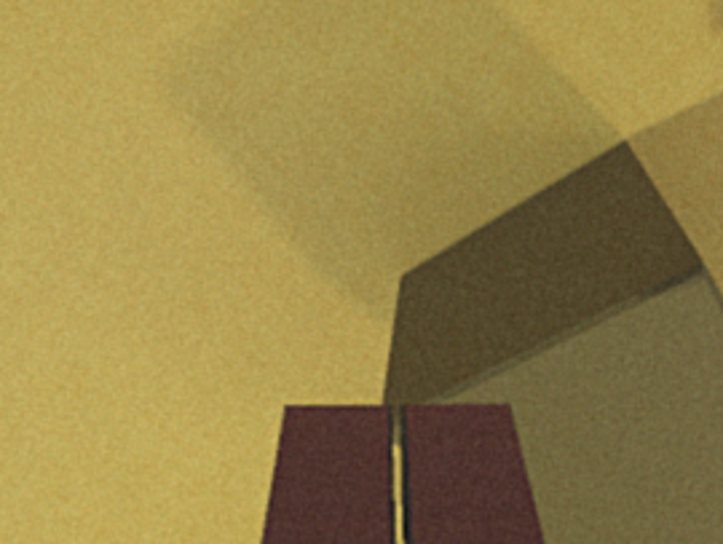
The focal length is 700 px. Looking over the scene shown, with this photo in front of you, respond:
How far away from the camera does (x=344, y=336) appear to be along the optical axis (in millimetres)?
193

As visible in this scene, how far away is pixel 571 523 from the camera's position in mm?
134

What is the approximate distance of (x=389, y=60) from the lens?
15.8 cm

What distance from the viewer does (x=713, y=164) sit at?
160mm

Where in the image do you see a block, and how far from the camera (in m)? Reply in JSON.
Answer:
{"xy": [609, 379], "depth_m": 0.117}

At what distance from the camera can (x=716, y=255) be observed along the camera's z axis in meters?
0.170

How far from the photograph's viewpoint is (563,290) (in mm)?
125
